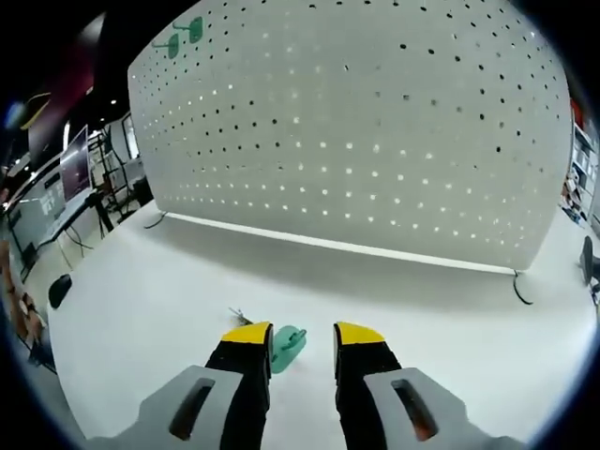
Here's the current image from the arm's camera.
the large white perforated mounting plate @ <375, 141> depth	159 mm
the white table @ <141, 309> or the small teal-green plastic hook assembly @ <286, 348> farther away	the white table
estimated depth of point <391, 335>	145 mm
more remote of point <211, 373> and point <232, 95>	point <232, 95>
